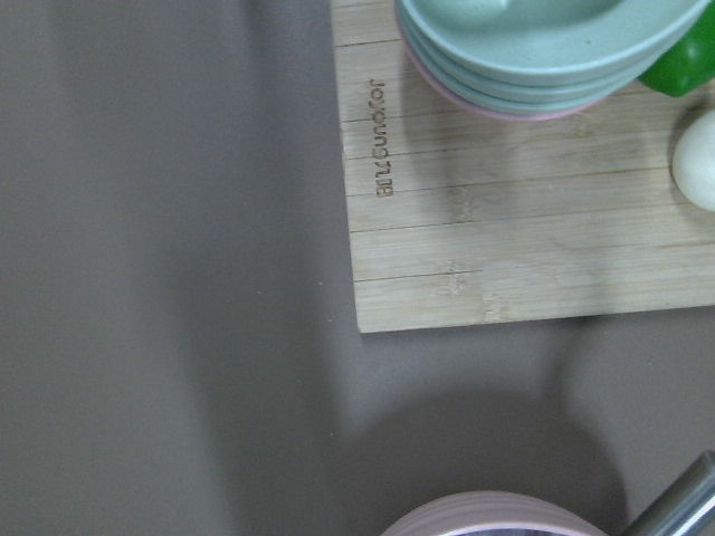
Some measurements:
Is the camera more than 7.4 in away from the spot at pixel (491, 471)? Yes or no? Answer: yes
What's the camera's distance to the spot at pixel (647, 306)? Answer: 12.4 in
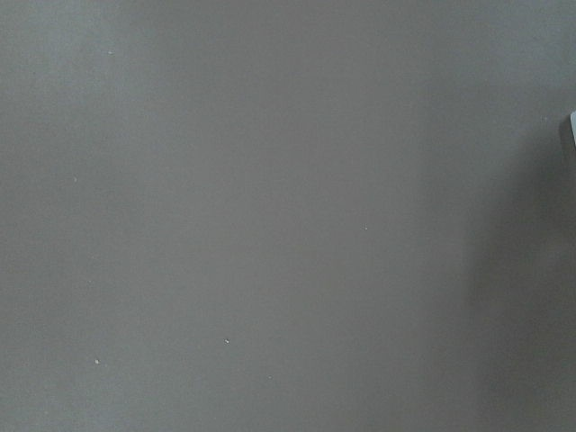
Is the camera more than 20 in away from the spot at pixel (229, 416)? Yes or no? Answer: no
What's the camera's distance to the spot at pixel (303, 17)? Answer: 14.7 in
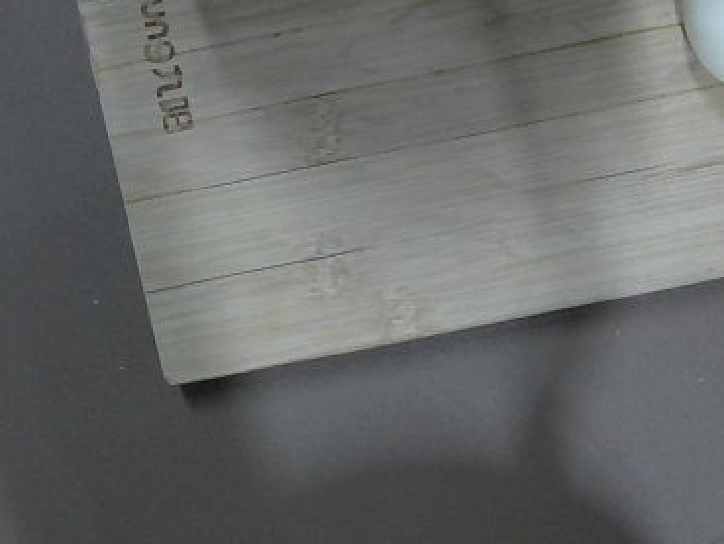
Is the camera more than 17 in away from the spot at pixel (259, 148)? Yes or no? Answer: no
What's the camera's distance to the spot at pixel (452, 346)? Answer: 12.8 in
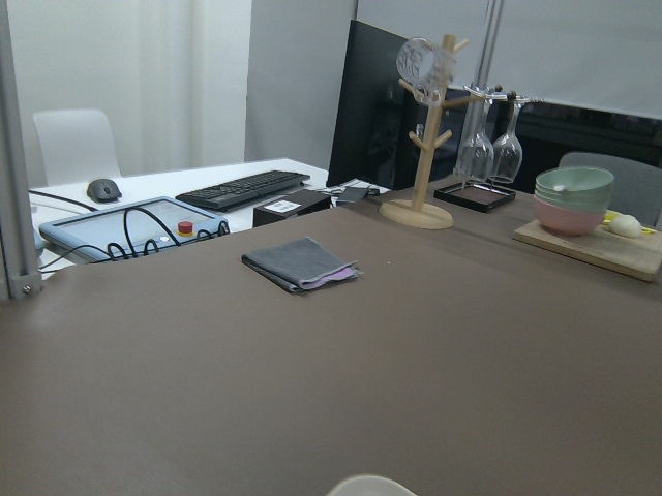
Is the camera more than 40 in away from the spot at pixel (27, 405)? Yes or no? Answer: no
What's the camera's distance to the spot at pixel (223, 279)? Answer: 24.4 in
